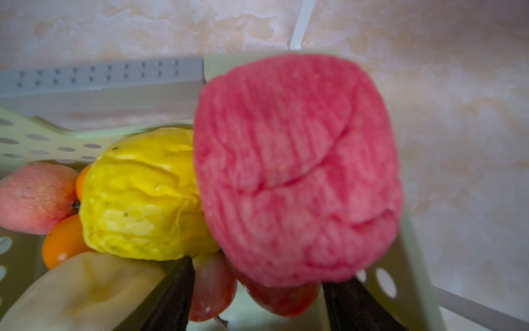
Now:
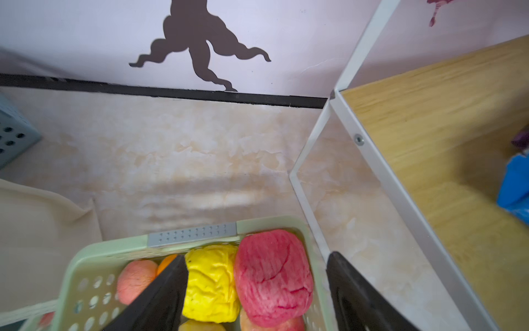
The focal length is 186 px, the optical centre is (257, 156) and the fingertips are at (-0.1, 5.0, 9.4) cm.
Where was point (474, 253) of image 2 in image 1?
out of view
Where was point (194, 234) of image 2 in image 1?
[102, 75]
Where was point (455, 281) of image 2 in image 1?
out of view
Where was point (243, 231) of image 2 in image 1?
[219, 71]
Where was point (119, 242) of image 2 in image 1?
out of view
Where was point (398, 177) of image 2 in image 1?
out of view
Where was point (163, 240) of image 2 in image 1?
[25, 85]
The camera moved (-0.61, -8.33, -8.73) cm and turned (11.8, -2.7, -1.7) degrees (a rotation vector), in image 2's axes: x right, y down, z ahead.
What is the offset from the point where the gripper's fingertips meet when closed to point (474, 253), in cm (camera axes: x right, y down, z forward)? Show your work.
Match in image 1: out of view, so can't triangulate
Depth: about 8.9 cm
Right of the camera: about 10.4 cm
Down from the camera: about 4.4 cm
Offset = (right, down, depth) - fingertips = (10.4, 4.4, 8.9) - (-0.1, 5.0, 9.4) = (10.5, -0.6, -0.5) cm
Between the fingers? no
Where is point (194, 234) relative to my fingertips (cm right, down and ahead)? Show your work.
Match in image 1: (102, 75)
Lens distortion: small
Corrected for the turn = (102, 75) rotated by (-11.8, 2.7, 1.7) degrees = (127, 115)
Parallax in y = 115 - 234 = -119 px
Pixels from centre = 115 - 156 = -41 px
Depth = (focal length * move down - pixels from centre * move ahead) / parallax = (186 * (-8.33) - (-41) * (-8.73)) / (-119) = (-1549.38 - 357.93) / (-119) = -1907.31 / (-119) = 16.0 cm
Right of the camera: about -5.4 cm
Down from the camera: about 6.3 cm
Offset = (right, down, depth) - fingertips = (-5.4, 6.3, 16.0) - (-0.1, 5.0, 9.4) = (-5.3, 1.3, 6.6) cm
Between the fingers? no
